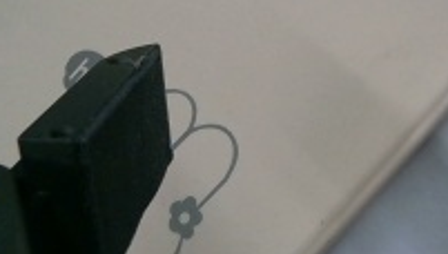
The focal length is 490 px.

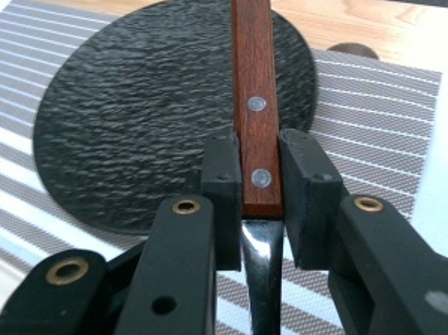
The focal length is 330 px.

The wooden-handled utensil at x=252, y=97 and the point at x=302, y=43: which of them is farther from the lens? point at x=302, y=43
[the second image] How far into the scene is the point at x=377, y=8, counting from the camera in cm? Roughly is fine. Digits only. 29
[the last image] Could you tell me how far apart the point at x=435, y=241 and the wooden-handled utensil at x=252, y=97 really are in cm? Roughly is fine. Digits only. 14
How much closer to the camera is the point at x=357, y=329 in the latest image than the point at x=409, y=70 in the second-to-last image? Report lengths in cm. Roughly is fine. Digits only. 7
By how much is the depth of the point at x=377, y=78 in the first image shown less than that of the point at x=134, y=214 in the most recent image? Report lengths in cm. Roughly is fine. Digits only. 6
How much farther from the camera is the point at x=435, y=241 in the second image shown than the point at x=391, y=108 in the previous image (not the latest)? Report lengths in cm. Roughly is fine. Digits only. 3
